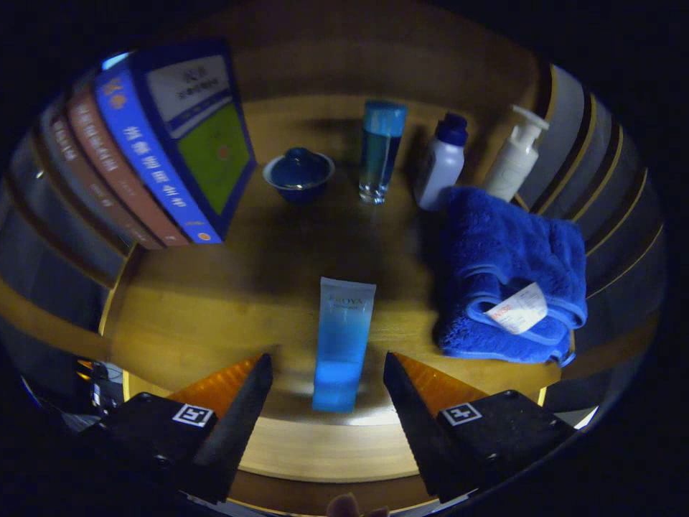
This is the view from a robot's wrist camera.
Depth estimate for the wooden tabletop seen at (202,317), please. Answer in centimeters. -> 18.5 centimetres
Find the distance between the surface at (327,120) and the camera. Answer in centimeters. -> 24.2 centimetres
Compute the depth of the surface at (443,220) in camera coordinates. Answer in centimeters. -> 25.9 centimetres
Identify the one closer to the camera: the surface at (337,146) or the surface at (428,268). -> The surface at (428,268)
